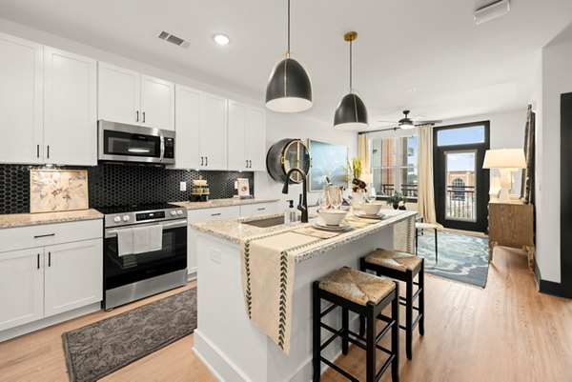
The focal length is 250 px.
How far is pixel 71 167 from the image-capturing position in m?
2.73

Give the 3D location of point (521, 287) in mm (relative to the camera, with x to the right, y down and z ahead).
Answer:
(2780, 1135, 2984)

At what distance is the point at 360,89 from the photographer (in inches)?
159

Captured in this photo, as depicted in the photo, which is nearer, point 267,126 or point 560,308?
point 560,308

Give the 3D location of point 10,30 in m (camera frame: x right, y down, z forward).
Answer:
(-2.58, -1.50, 2.38)

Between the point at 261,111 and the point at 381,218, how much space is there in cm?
291

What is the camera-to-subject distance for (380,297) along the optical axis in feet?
4.56

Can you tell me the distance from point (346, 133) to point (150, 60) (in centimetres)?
523

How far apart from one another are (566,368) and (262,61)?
3805 mm

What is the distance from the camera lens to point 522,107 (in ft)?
16.5

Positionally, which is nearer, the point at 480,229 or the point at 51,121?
the point at 51,121

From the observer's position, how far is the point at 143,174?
323 centimetres

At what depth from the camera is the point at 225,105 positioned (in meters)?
3.73

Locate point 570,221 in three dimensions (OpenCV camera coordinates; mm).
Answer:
(2993, 321, 2664)

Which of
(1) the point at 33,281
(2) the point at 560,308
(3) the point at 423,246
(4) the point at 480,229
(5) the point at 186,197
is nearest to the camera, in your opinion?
(1) the point at 33,281

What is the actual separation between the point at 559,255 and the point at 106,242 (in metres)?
4.68

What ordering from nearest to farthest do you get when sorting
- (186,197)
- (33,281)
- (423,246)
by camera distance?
1. (33,281)
2. (186,197)
3. (423,246)

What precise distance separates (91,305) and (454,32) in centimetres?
441

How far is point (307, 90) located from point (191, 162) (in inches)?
87.5

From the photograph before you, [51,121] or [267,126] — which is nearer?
[51,121]

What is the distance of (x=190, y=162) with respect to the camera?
11.0 ft

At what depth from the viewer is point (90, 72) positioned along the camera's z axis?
2.55 meters

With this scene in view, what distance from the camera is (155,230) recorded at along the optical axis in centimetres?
267
